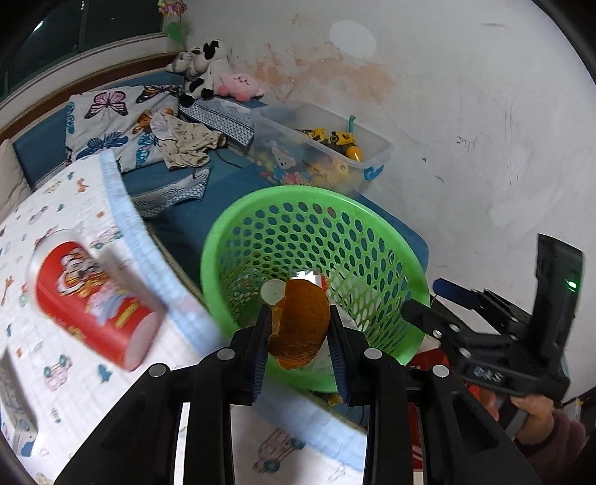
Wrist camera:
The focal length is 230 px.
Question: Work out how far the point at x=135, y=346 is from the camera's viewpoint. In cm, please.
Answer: Roughly 12.4 cm.

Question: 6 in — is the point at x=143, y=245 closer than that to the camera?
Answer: no

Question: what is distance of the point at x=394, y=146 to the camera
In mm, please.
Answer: About 712 mm.

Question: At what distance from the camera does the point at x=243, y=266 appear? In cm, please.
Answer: 34.2 cm from the camera.

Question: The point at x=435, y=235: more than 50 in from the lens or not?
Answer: no

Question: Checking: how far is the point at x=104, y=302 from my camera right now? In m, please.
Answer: Its depth is about 0.114 m.

